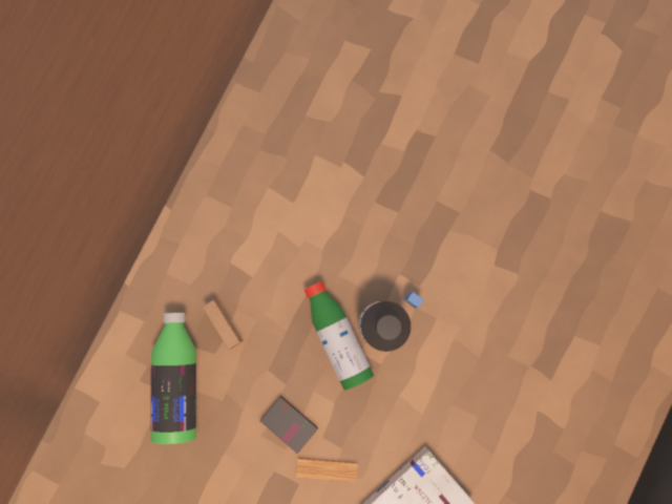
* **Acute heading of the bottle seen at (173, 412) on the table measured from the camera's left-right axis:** 89°
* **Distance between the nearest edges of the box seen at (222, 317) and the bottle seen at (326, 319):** 10.4 cm
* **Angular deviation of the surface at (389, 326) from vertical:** 90°
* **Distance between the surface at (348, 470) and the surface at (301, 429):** 8.8 cm
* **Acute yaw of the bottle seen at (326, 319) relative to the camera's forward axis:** 25°
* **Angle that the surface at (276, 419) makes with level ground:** 0°
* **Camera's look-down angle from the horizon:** 85°
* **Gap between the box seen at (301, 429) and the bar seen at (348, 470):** 0.8 cm
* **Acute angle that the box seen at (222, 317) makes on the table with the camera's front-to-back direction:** 32°
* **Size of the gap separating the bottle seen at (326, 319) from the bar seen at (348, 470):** 10.4 cm
